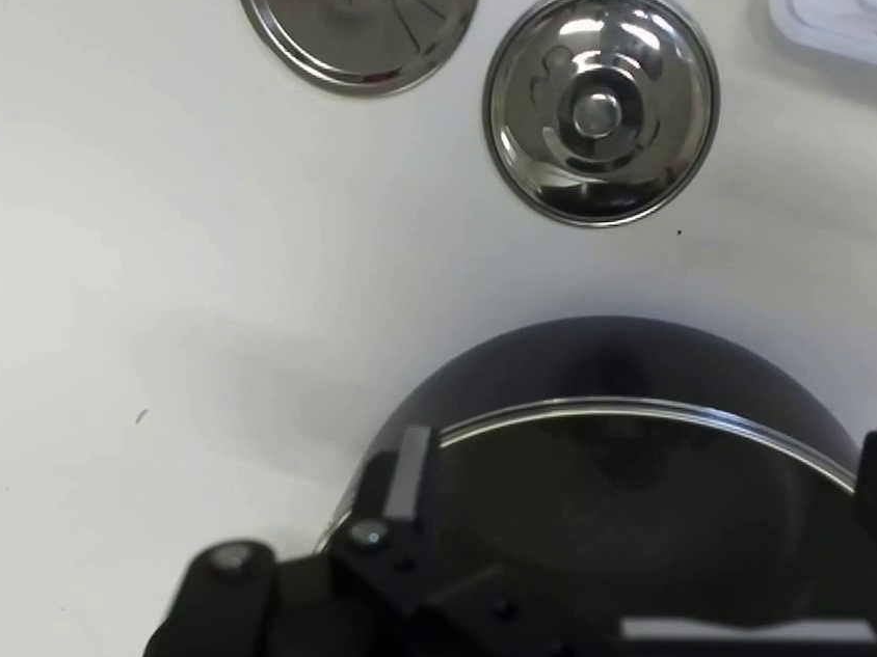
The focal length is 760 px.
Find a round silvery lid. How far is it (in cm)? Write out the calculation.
Pixel: (601, 94)
Opposite edges: (484, 110), (716, 110)
Size in pixels = 716 - 484 = 232 px
True size ≈ 9.3 cm
Distance from the camera = focal length * true size / size in pixels = 760 * 9.3 / 232 = 30.5 cm
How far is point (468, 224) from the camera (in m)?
0.339
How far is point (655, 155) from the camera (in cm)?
31.1
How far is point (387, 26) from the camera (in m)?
0.306
